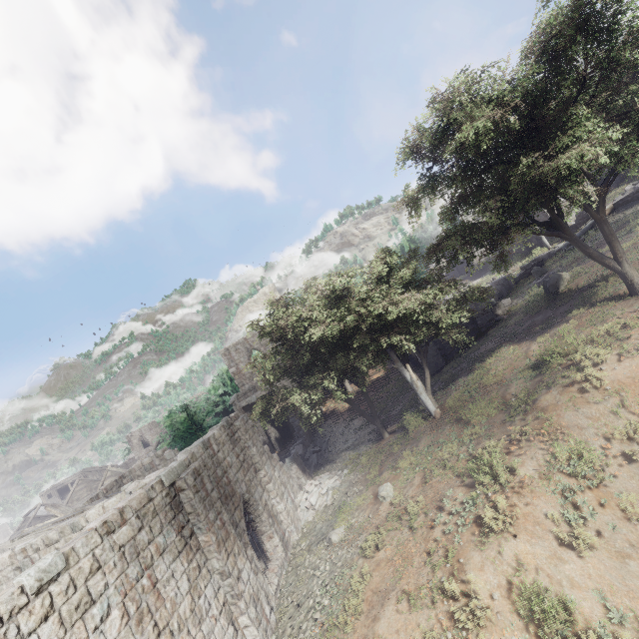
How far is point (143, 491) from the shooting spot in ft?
28.1

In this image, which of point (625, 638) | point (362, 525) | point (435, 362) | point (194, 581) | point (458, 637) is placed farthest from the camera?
point (435, 362)

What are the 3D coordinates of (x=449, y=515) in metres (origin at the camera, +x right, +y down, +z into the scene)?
(3.83, 5.76, 9.38)

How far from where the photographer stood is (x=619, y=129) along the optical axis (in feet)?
38.4

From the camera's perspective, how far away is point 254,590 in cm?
1023

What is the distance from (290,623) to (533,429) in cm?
966

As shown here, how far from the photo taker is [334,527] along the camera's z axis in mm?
13102

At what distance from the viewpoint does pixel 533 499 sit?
798cm

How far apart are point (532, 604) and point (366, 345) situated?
10424 millimetres

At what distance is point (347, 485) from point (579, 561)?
1063 cm

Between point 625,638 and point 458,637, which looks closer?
point 625,638

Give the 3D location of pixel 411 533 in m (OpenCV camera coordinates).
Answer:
(2.82, 6.54, 9.75)

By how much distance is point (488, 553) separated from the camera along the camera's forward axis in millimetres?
7633

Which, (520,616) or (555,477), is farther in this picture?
(555,477)

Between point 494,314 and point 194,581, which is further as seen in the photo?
point 494,314

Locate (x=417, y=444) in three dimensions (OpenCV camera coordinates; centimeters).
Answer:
(441, 561, 1431)

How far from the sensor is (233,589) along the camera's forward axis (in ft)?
31.1

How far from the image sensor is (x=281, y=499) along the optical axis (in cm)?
1520

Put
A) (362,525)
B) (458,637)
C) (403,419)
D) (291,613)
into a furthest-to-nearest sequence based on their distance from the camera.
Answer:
1. (403,419)
2. (362,525)
3. (291,613)
4. (458,637)

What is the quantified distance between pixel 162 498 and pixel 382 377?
23.6 metres

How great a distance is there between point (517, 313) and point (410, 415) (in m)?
10.0

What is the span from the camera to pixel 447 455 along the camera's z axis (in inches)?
474

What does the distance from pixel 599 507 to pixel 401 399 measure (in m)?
14.9
